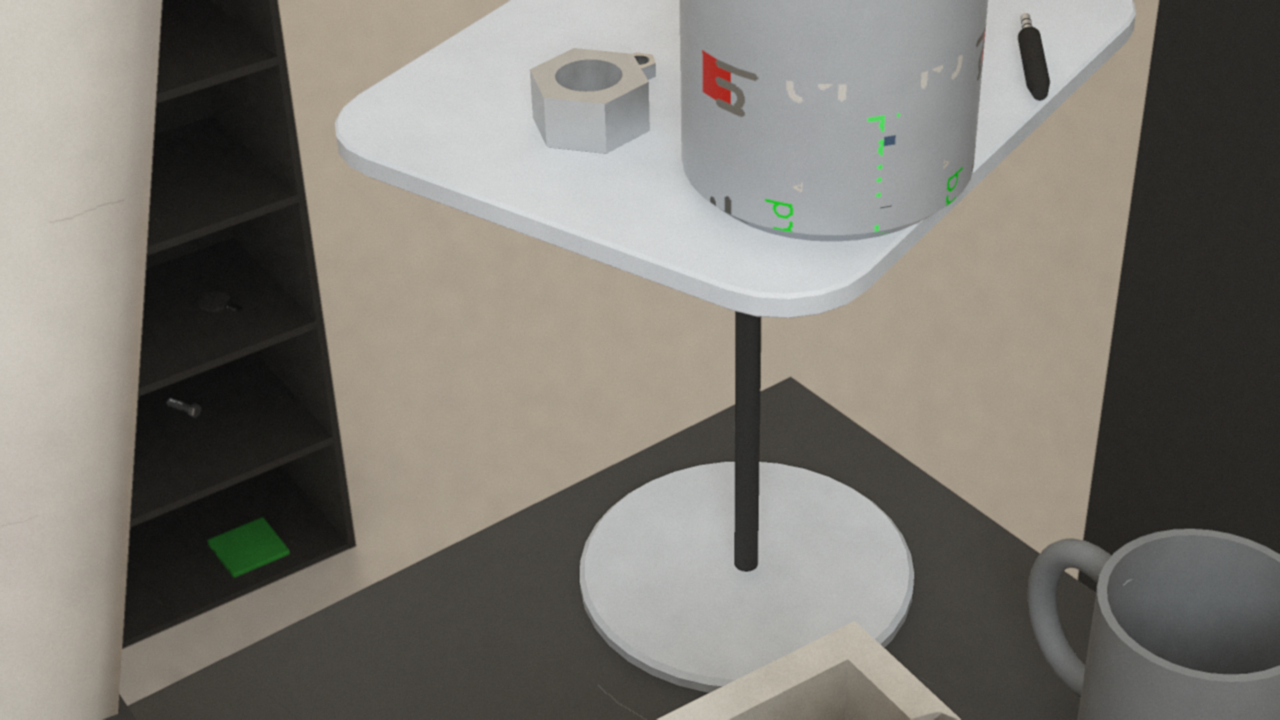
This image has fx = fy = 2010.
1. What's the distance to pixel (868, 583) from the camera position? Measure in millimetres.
761 millimetres.
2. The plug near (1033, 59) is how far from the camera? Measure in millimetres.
622 millimetres.
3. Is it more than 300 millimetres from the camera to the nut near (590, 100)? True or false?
True.
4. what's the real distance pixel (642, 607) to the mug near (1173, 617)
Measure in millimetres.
195 millimetres.
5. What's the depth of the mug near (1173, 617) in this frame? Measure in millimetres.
675 millimetres.
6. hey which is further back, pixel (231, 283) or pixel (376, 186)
Pixel (376, 186).
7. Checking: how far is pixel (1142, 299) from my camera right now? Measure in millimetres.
1025 millimetres.
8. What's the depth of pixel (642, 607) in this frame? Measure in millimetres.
753 millimetres.
